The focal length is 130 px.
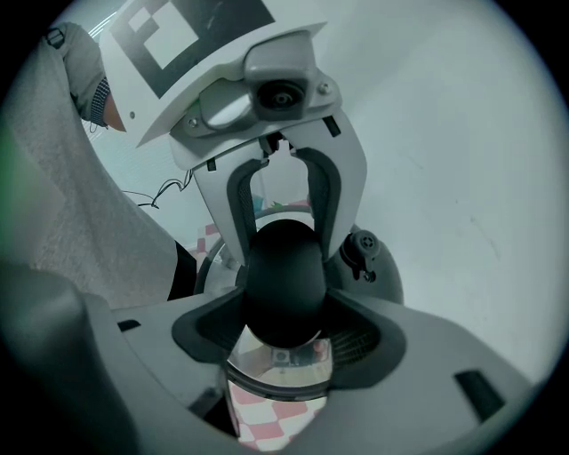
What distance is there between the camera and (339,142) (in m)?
0.085

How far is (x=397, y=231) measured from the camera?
1.038 ft

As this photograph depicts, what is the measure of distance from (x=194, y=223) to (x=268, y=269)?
1.186m

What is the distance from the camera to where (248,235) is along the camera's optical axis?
11.4 centimetres

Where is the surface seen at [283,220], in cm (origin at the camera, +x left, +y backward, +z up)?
(0.2, -11.2, 0.4)

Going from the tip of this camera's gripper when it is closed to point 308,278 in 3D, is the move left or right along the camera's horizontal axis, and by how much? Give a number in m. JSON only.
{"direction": "right", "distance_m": 0.021}

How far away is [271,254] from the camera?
94 mm

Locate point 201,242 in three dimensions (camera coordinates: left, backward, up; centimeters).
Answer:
(32.2, -46.5, -6.3)

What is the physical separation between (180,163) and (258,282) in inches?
4.19

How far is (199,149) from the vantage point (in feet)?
0.261

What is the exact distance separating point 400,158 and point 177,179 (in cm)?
106.4

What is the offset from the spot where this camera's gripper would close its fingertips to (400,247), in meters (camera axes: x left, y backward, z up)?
(-0.337, -0.209, -0.010)

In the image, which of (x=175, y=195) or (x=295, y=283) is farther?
(x=175, y=195)

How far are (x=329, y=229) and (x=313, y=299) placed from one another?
0.059 m

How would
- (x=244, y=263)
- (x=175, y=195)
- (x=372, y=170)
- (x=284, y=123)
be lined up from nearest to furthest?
(x=284, y=123) < (x=244, y=263) < (x=372, y=170) < (x=175, y=195)

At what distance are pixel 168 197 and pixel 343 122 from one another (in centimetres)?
109.3

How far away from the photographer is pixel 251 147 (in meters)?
0.085

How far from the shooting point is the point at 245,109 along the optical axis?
6.3cm

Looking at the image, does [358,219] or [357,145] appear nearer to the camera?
[357,145]

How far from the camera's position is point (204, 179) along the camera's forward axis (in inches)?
3.65

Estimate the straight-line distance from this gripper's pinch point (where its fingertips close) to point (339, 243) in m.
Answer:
0.066

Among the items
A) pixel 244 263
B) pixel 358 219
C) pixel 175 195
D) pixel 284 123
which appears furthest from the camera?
pixel 175 195

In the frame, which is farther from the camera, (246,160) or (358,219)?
(358,219)

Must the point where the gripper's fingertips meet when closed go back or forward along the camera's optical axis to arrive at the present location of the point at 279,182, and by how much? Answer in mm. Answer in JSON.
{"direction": "forward", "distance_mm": 862}

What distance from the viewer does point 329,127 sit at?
0.083m

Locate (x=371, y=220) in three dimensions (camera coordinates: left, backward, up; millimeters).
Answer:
(-295, -418, 17)

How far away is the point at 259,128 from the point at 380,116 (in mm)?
380
